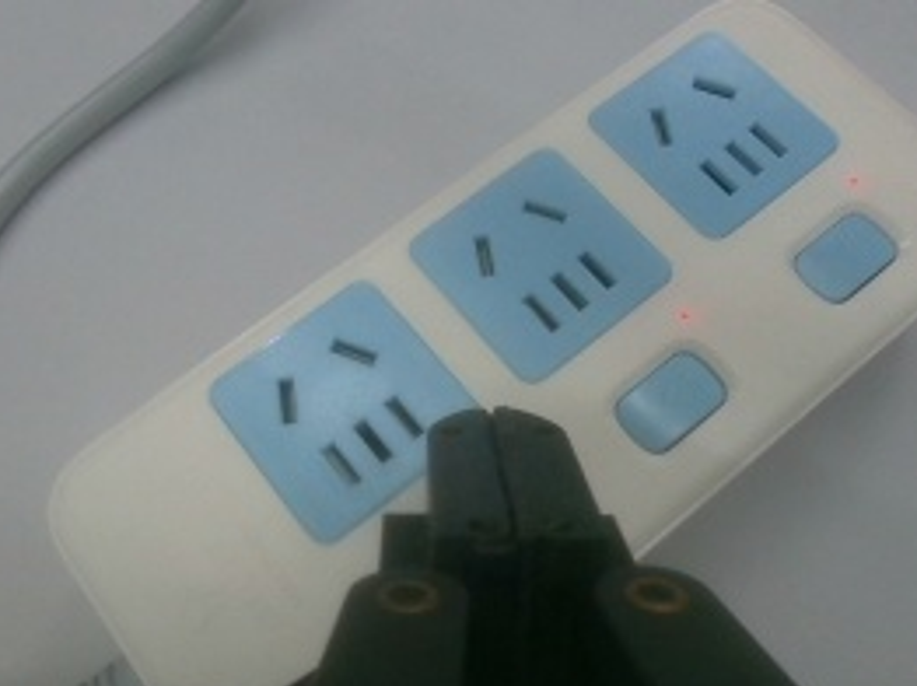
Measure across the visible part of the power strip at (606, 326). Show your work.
Physical span ≈ 16.2 cm
Edges: (136, 663), (904, 113)
Apparent span = √((904 - 136)² + (663 - 113)²) = 945 px
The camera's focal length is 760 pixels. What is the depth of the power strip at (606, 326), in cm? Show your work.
Distance from the camera = focal length · physical span / apparent span = 760 · 16.2 / 945 = 13.0 cm
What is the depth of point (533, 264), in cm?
13.0
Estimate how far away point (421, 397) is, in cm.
12.4
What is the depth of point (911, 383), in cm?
15.3
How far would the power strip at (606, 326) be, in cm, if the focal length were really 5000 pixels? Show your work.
Distance from the camera = focal length · physical span / apparent span = 5000 · 16.2 / 945 = 85.7 cm
